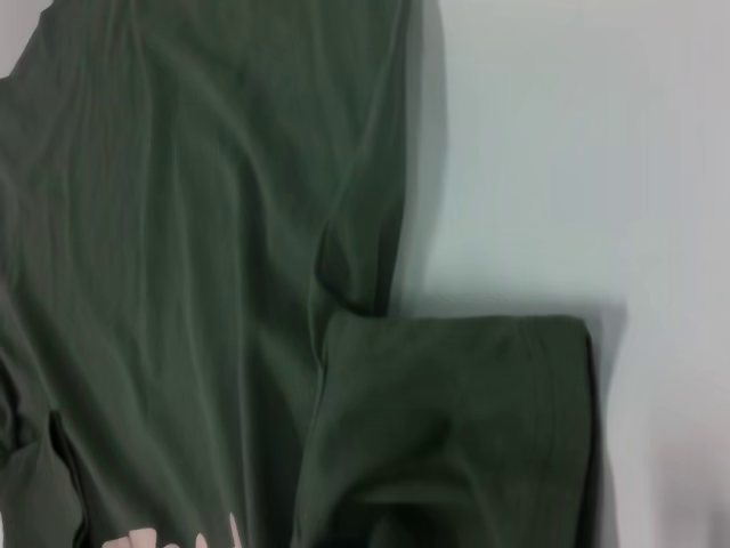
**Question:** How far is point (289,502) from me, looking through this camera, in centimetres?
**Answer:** 30 centimetres

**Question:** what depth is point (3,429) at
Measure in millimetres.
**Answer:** 542 millimetres

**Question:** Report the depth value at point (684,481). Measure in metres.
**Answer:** 0.19 metres

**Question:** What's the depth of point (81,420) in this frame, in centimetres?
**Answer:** 46 centimetres

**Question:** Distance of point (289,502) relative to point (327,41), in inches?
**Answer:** 8 inches

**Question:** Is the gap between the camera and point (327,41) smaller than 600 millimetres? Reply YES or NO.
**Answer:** YES

